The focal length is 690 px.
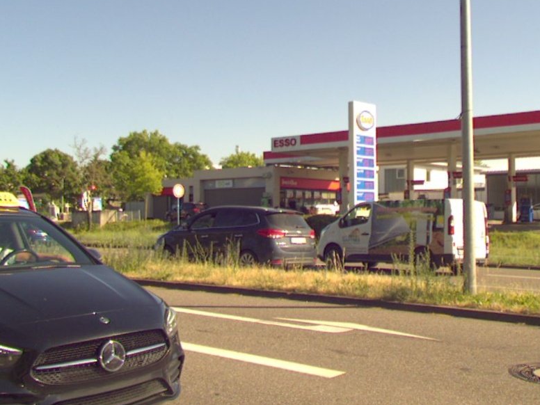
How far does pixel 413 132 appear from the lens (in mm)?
38749

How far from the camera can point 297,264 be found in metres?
14.4

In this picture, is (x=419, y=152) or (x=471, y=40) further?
(x=419, y=152)

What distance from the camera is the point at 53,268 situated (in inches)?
210

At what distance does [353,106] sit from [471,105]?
846 inches

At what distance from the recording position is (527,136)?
3721cm

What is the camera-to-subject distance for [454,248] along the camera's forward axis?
17057mm

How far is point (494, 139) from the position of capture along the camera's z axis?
38.7 m

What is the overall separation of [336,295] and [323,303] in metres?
0.29

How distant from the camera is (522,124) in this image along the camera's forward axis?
113ft

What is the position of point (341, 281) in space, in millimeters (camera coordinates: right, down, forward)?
(1127, 1214, 10968)

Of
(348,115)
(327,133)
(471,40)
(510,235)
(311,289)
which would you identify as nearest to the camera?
(471,40)

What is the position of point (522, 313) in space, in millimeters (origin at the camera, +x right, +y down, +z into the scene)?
(3163, 1348, 8655)

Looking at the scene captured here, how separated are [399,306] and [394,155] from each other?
3958cm

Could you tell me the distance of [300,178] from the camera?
57.1 m

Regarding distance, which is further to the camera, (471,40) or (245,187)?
(245,187)

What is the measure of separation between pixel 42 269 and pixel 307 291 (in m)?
6.31

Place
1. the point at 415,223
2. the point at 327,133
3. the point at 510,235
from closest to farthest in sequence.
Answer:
the point at 510,235 < the point at 415,223 < the point at 327,133

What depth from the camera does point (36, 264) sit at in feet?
20.8

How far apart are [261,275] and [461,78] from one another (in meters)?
4.74

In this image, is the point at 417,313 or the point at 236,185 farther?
the point at 236,185

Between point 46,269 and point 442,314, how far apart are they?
18.6ft

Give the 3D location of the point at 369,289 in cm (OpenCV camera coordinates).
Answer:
(151, 129, 1052)
